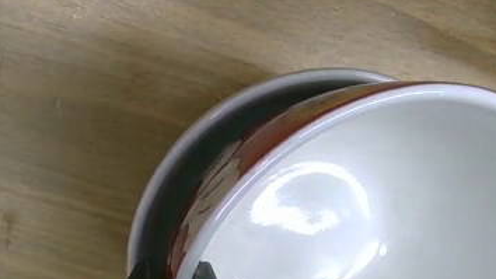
For alignment with the white bowl at 412,239, what lateral step should the arm take (centimetres)? Use signs: + is left.

-7.6

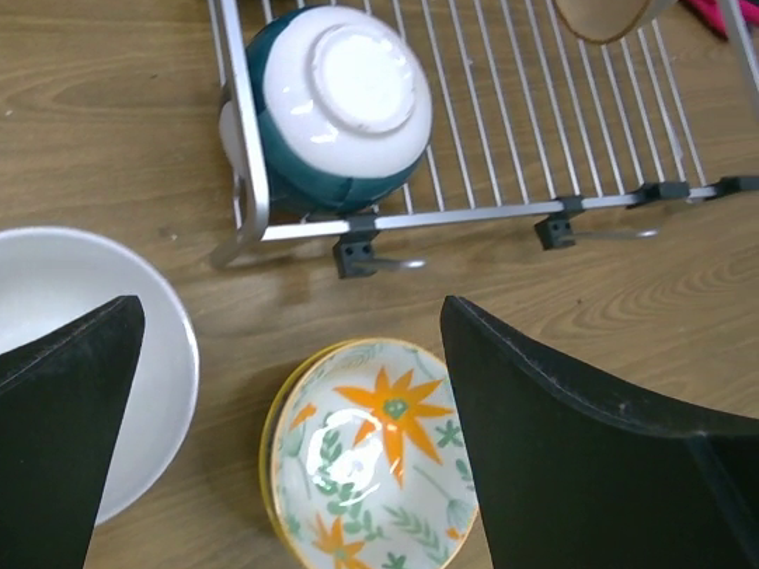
For alignment with the floral bowl at 368,489, what lateral step should the arm take (centimetres)? Use signs: + is left.

-3.7

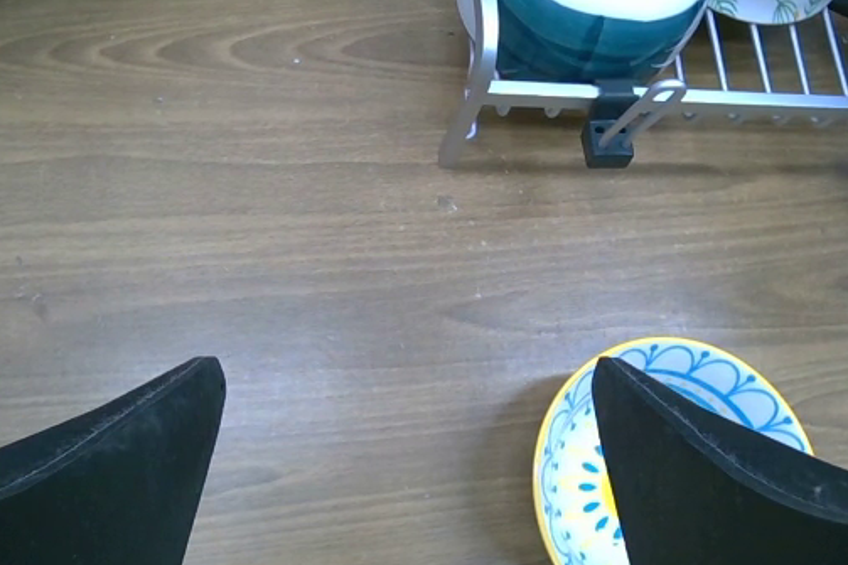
For alignment with the dish rack at 821,73, what lateral step should the arm take (centimetres)? Count left as positive.

-23.9

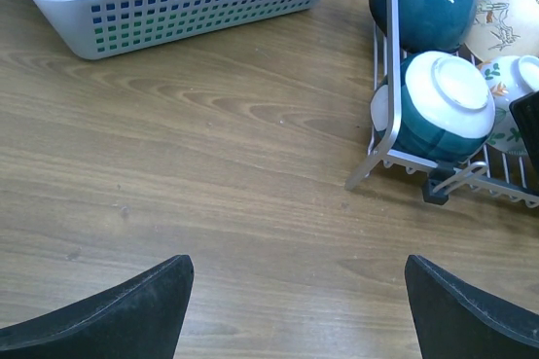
For alignment with the white laundry basket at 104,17, what lateral step should the arm take (centimetres)? Count left as positive.

15.6

